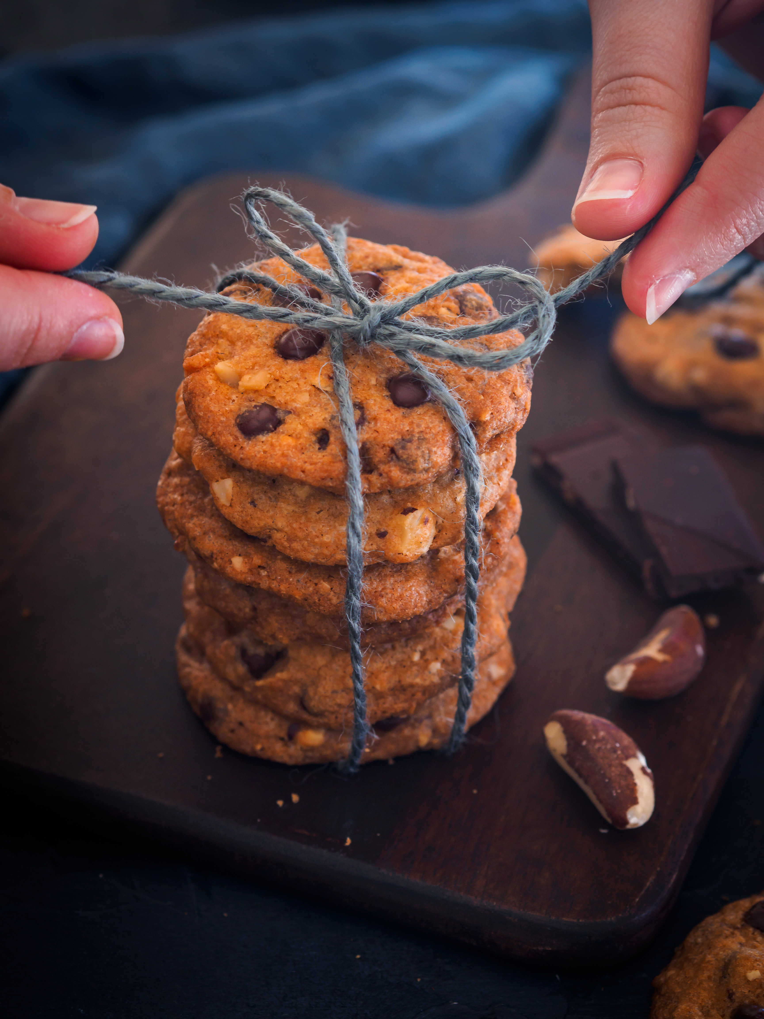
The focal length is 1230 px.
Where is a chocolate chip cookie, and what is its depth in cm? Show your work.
Location: (310, 577)
Edge pixels: (166, 525), (499, 558)
Apparent span = sqrt((499 - 166)**2 + (558 - 525)**2) = 335 px
True span ~ 6.1 cm
Distance = focal length * true span / apparent span = 1230 * 6.1 / 335 = 22.4 cm
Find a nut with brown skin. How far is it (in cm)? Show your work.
Location: (603, 765)
Edge pixels: (555, 711), (649, 818)
Apparent span = sqrt((649 - 555)**2 + (818 - 711)**2) = 142 px
True span ~ 2.8 cm
Distance = focal length * true span / apparent span = 1230 * 2.8 / 142 = 24.3 cm
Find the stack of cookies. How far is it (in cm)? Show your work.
Location: (300, 524)
Edge pixels: (324, 760), (352, 238)
Apparent span = sqrt((352 - 324)**2 + (760 - 238)**2) = 523 px
True span ~ 9.4 cm
Distance = focal length * true span / apparent span = 1230 * 9.4 / 523 = 22.1 cm
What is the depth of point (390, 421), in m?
0.21
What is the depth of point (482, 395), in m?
0.21
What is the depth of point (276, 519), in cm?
21.5
